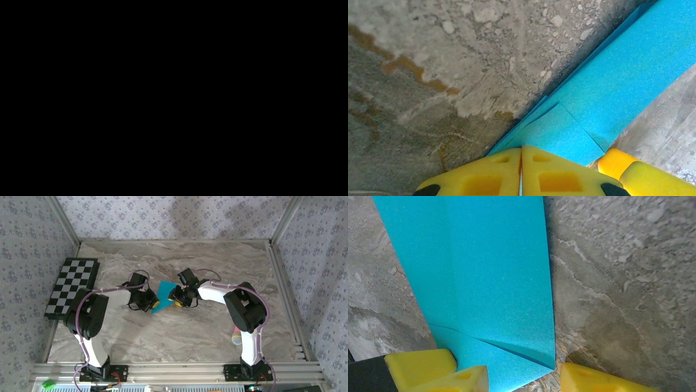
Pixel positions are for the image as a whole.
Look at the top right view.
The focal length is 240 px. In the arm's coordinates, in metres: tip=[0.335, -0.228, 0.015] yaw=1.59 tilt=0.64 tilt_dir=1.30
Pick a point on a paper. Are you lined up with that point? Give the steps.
Paper: at (635, 74)
Spot straight below the gripper: (516, 157)
Gap right in the picture ≈ 0.063 m
Gap up in the picture ≈ 0.016 m
Picture right, in the arm's axes = (cos(yaw), sin(yaw)) = (cos(1.59), sin(1.59)) = (-0.019, 1.000)
Picture up, in the arm's axes = (-sin(yaw), cos(yaw)) = (-1.000, -0.019)
Move = gap right · picture right + gap up · picture up = 0.063 · (-0.019, 1.000) + 0.016 · (-1.000, -0.019) = (-0.017, 0.063) m
Target = tip + move = (0.335, -0.228) + (-0.017, 0.063) = (0.318, -0.165) m
Distance to move = √((-0.017)² + 0.063²) = 0.065 m
Lined up (within 0.02 m)? 0.065 ≥ 0.02, so no
